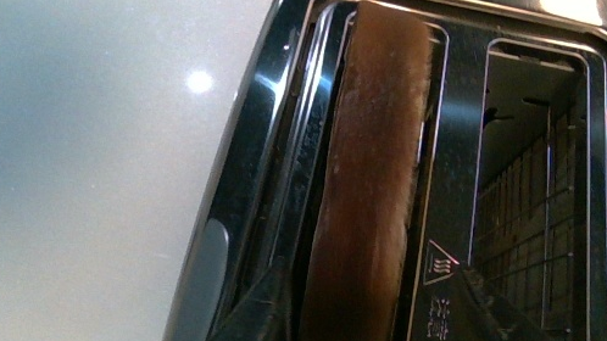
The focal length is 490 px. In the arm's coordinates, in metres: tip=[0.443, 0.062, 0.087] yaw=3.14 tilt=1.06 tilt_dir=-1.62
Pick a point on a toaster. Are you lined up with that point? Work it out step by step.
Toaster: at (574, 314)
Where the gripper would land, going straight down: (349, 319)
Error right in the image ≈ 0.072 m
Error up in the image ≈ 0.006 m
Image right, in the arm's axes = (cos(yaw), sin(yaw)) = (cos(3.14), sin(3.14)) = (-1.000, 0.002)
Image up, in the arm's axes = (-sin(yaw), cos(yaw)) = (-0.002, -1.000)
Move = error right × image right + error up × image up = 0.072 × (-1.000, 0.002) + 0.006 × (-0.002, -1.000) = (-0.072, -0.006) m
Goal = tip + move = (0.443, 0.062) + (-0.072, -0.006) = (0.371, 0.056) m
Distance to move = √((-0.072)² + (-0.006)²) = 0.072 m
Lined up (within 0.02 m)? 0.072 ≥ 0.02, so no
